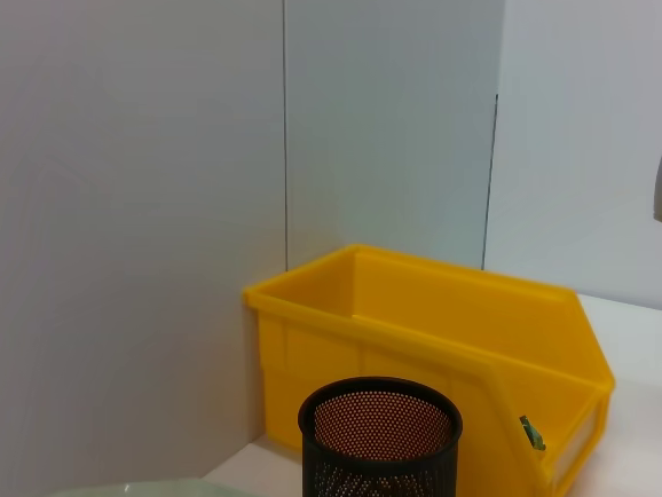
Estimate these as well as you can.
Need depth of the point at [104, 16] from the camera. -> 34.0 cm
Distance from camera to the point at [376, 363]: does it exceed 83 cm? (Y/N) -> N
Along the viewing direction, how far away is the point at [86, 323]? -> 36.7 cm
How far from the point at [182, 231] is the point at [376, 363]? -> 14.1 cm
